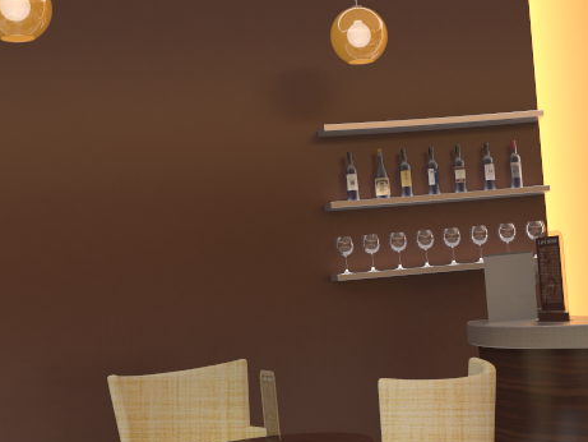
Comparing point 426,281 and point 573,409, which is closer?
point 573,409

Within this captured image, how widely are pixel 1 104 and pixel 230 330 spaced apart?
1.75 metres

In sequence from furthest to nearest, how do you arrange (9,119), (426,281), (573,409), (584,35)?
(584,35)
(426,281)
(9,119)
(573,409)

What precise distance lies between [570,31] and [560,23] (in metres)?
0.09

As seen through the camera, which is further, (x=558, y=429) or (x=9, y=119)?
(x=9, y=119)

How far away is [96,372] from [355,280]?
1596 mm

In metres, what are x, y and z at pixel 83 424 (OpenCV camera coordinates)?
(-1.16, 1.13, 6.37)

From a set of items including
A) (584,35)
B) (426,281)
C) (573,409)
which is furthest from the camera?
(584,35)

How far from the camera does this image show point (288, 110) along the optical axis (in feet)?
22.5

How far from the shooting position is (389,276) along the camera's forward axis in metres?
6.85

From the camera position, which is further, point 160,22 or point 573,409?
point 160,22

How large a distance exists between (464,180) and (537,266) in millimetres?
1603

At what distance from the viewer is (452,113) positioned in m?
6.93

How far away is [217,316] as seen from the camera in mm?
6661

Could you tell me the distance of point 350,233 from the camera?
6.85 metres

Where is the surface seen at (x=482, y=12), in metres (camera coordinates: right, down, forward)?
(1.16, -1.27, 6.95)

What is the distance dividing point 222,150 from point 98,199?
2.52ft

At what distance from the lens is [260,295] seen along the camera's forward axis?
673 centimetres

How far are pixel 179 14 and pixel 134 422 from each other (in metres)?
2.45

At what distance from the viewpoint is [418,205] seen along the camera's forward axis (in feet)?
22.6

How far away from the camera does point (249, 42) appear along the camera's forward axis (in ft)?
22.4

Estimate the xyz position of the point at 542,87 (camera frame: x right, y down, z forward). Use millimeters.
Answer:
(1691, -911, 7661)

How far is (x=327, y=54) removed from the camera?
691 cm
